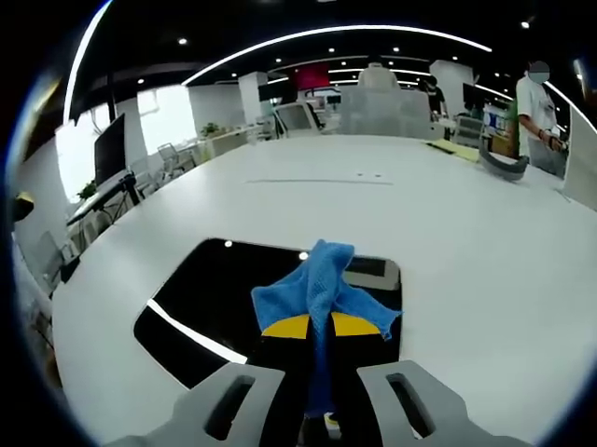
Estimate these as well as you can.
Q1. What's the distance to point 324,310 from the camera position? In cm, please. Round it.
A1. 11 cm.

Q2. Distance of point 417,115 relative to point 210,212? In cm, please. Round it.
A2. 97 cm.

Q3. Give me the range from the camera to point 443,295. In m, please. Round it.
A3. 0.13 m.

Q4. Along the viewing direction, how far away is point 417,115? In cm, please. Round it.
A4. 74 cm.

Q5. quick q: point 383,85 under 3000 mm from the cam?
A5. Yes.

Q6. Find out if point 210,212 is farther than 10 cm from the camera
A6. Yes.

